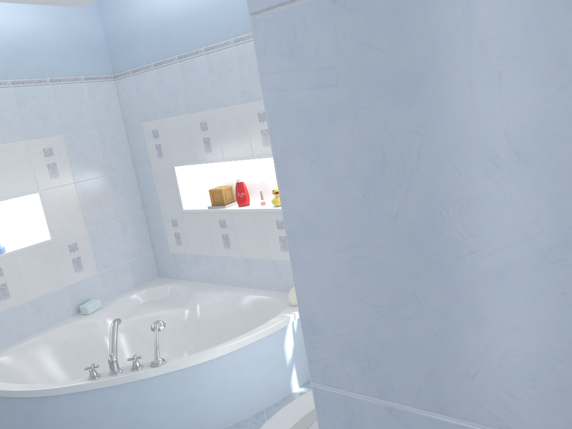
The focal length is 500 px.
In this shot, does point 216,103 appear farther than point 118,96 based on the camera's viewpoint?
No

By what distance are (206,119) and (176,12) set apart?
0.69 metres

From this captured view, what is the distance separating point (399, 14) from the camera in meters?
0.33

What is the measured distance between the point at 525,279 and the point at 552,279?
0.05 feet

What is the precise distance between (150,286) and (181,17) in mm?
1957

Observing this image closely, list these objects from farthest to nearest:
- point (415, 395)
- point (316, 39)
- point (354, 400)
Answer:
point (354, 400) > point (415, 395) > point (316, 39)

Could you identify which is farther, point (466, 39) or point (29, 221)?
point (29, 221)

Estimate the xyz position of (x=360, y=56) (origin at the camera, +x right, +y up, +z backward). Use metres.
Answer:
(0.05, 0.11, -0.36)

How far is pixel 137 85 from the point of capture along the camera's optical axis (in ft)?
11.6

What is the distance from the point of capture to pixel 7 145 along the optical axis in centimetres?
309

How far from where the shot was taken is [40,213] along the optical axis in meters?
3.29

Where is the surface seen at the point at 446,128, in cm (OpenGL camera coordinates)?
(11, 6, -33)

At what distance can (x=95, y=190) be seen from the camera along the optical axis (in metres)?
3.56

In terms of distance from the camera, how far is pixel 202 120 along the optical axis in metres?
3.24

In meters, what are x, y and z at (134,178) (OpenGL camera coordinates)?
(-1.16, 0.28, -3.82)

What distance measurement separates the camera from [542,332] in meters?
0.33

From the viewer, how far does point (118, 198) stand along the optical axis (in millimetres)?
3701

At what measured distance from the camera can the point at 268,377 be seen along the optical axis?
9.03ft

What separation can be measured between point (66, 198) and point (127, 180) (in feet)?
1.65

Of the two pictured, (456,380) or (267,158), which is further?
(267,158)

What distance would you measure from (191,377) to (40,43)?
2.37 m

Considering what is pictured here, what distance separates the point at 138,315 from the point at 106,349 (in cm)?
31

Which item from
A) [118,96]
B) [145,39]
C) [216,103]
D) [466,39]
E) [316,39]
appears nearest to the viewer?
[466,39]
